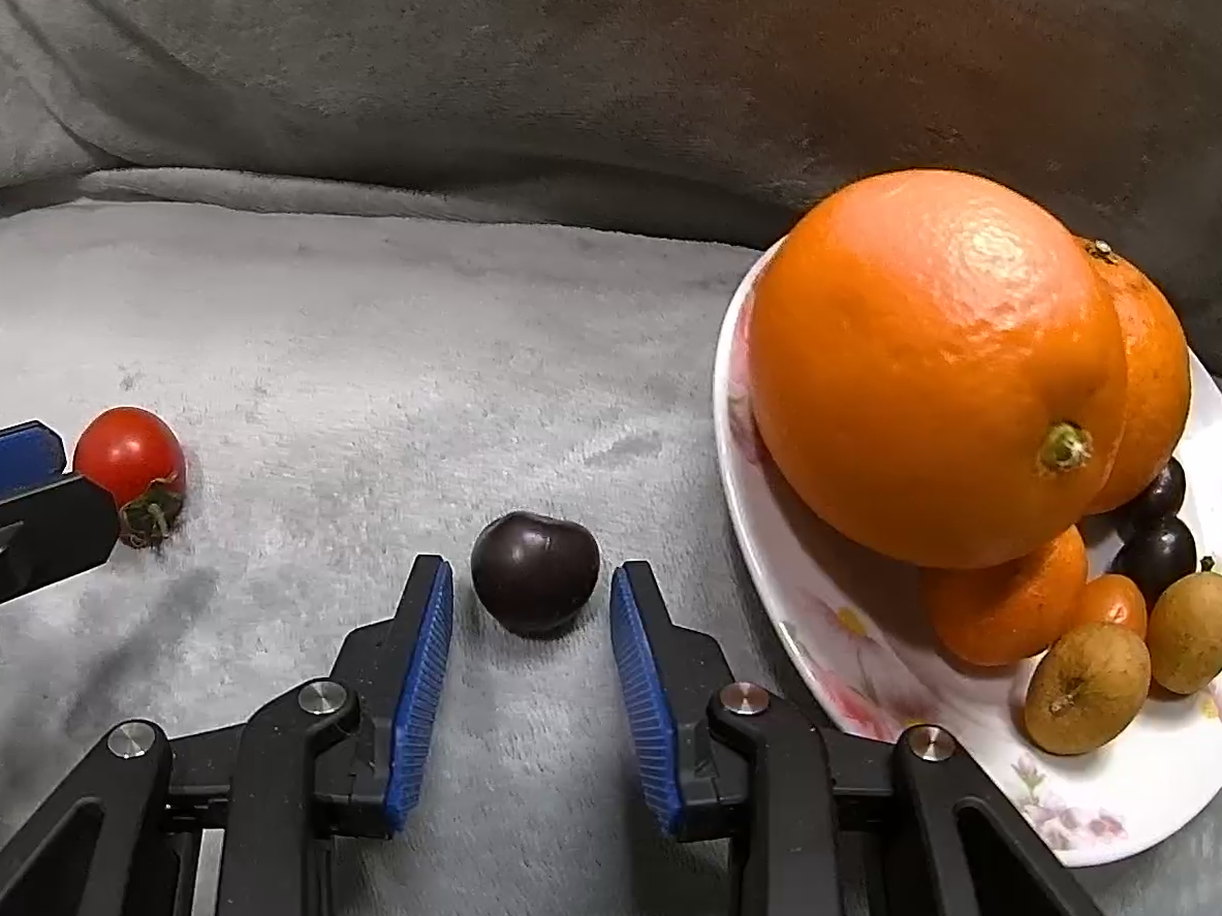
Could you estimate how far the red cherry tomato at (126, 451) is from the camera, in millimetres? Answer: Approximately 130 millimetres.
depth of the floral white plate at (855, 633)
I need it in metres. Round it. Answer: Looks like 0.10 metres.
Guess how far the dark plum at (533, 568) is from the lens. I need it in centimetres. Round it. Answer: I'd say 12 centimetres.
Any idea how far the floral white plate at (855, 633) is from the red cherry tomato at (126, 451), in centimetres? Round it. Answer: Looks like 16 centimetres.
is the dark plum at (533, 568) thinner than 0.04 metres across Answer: yes
